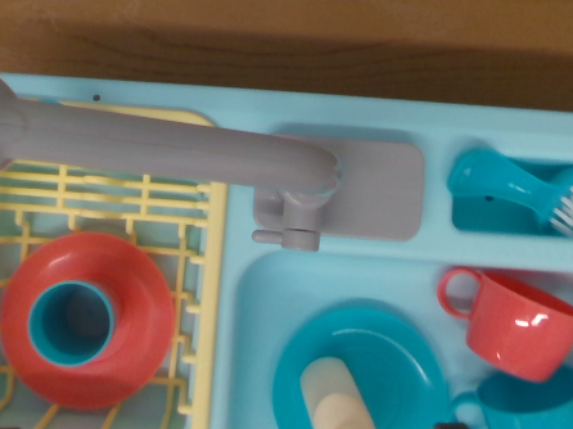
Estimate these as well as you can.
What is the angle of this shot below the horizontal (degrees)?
87°
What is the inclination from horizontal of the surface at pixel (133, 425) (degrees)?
81°
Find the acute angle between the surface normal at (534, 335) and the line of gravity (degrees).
18°
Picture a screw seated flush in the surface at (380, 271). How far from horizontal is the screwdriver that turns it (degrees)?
82°
